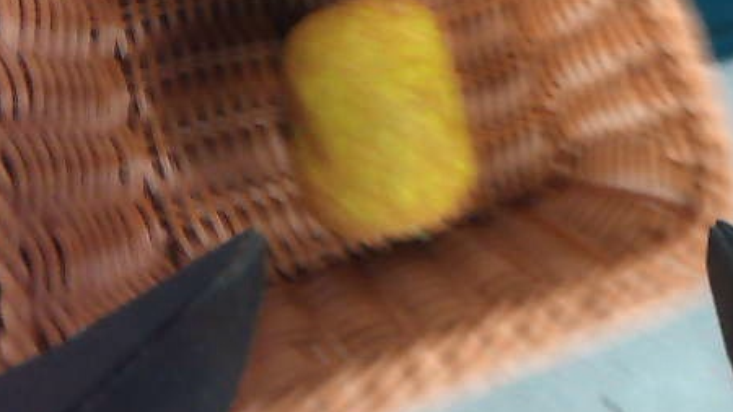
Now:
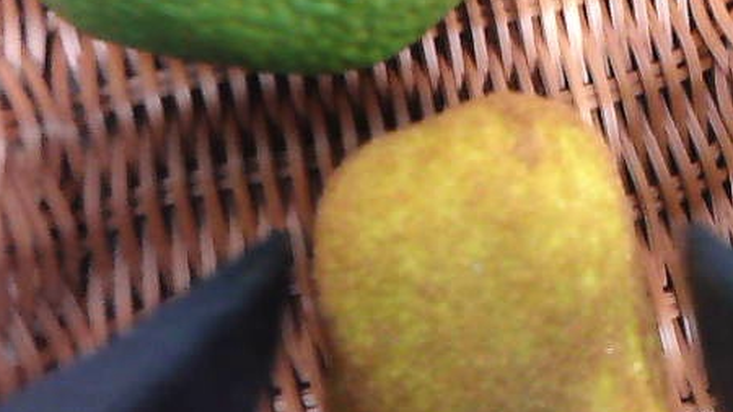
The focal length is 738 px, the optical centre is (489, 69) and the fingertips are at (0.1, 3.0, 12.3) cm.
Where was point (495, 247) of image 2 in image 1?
[377, 51]
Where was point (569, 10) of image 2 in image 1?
out of view
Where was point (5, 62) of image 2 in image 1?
out of view
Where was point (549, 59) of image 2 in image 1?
out of view
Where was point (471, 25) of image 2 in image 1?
out of view
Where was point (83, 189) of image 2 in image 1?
[130, 64]
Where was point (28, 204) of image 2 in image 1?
[102, 69]
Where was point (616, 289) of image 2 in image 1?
[437, 74]
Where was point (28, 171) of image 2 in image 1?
[100, 50]
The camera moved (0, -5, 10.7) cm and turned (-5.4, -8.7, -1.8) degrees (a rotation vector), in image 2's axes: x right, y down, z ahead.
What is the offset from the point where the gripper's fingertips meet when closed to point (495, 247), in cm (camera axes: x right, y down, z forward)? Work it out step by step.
Match in image 1: (377, 51)
Lens distortion: small
Corrected for the turn = (377, 51) rotated by (5.4, 8.7, 1.8) degrees = (491, -20)
Disparity in y = -20 - 247 = -267 px
Pixels from centre = -20 - 69 = -89 px
Depth = (focal length · move down - pixels from centre · move ahead) / disparity = (738 · (-5) - (-89) · 10.7) / (-267) = (-3690 - (-952.3)) / (-267) = -2737.7 / (-267) = 10.3 cm
Right of the camera = (x - centre x) · depth / focal length = (495 - 489) · 10.3 / 738 = 0.1 cm
Down from the camera = (y - centre y) · depth / focal length = (247 - 69) · 10.3 / 738 = 2.5 cm
From the fingertips = (right, down, depth) - fingertips = (0.1, 2.5, 10.3) - (0.1, 3.0, 12.3) = (0.0, -0.5, -2.0) cm
Is that point where the fingertips would close? maybe
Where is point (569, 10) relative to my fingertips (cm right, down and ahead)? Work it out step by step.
Match in image 1: out of view, so can't triangulate
Estimated depth ≈ 15.8 cm
Right of the camera = (x - centre x) · depth / focal length = (569 - 489) · 15.8 / 738 = 1.7 cm
Down from the camera = (y - centre y) · depth / focal length = (10 - 69) · 15.8 / 738 = -1.3 cm
From the fingertips = (right, down, depth) - fingertips = (1.7, -1.3, 15.8) - (0.1, 3.0, 12.3) = (1.6, -4.3, 3.5) cm
Is that point where the fingertips would close? no
